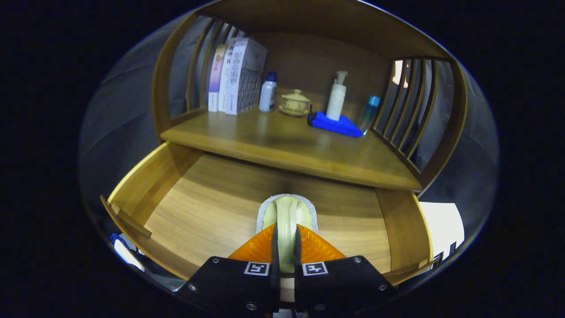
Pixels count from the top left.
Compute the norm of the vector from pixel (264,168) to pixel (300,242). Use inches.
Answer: around 10.0 in
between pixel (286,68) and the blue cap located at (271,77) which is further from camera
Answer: pixel (286,68)
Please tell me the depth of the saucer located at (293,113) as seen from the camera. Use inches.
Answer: around 14.4 in
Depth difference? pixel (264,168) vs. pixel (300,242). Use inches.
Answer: around 9.4 in
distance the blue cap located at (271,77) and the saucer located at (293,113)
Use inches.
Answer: around 5.1 in
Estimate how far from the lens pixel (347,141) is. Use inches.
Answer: around 11.8 in
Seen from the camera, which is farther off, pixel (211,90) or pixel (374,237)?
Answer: pixel (211,90)
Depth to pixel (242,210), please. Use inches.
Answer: around 9.4 in
